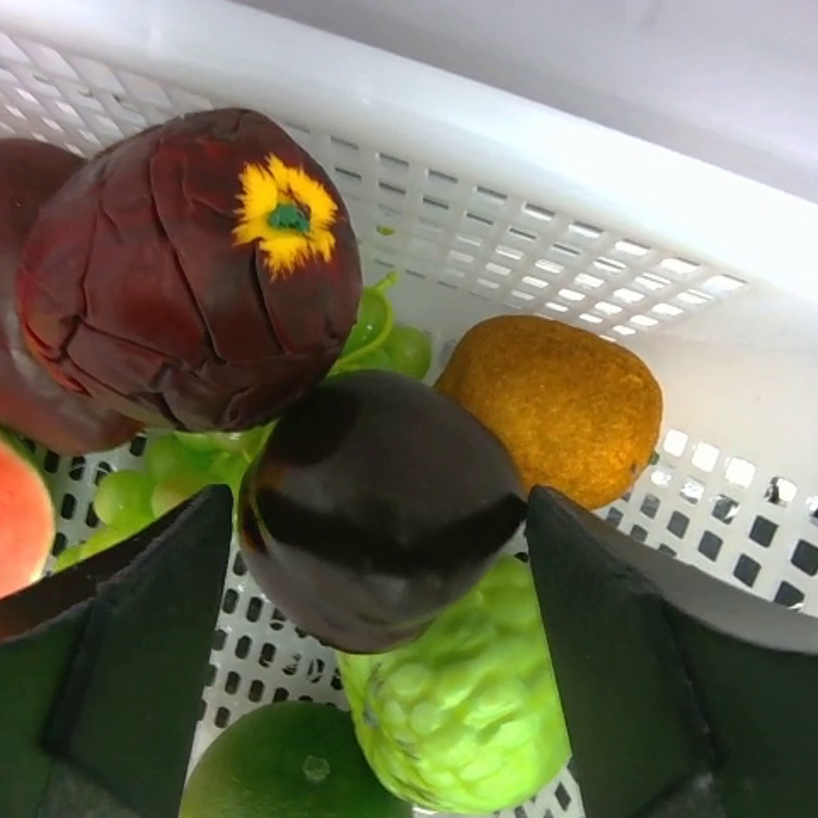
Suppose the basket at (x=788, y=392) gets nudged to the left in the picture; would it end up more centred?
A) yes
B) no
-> A
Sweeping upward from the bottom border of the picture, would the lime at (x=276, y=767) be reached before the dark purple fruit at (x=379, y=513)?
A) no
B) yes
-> B
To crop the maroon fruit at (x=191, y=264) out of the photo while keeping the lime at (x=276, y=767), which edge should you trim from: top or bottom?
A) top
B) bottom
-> A
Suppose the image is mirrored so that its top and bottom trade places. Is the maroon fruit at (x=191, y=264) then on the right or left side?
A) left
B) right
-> A
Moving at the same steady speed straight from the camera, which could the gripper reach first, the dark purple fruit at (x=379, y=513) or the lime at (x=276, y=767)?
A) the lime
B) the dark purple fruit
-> B
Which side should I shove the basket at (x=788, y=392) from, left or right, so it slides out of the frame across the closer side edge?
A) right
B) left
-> B
